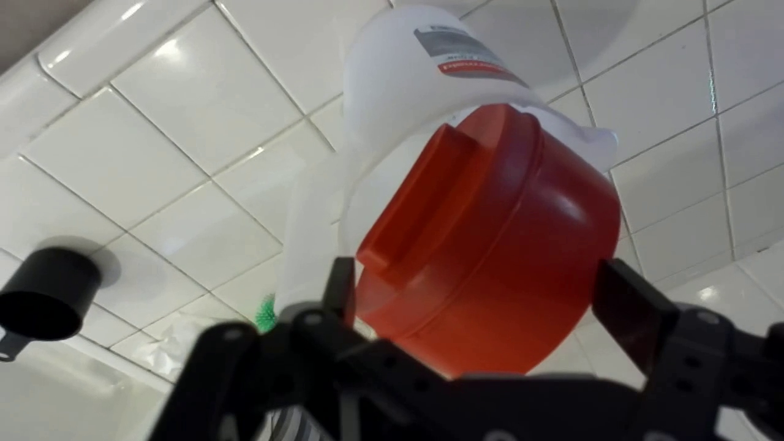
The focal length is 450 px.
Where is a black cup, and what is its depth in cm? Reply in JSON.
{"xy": [45, 274], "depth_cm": 42.5}
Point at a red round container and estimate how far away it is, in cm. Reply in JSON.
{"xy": [491, 237], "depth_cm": 15.6}
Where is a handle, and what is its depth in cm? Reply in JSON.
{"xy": [15, 342], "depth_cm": 44.9}
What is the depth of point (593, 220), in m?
0.16
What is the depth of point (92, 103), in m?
0.37
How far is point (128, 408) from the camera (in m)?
0.88
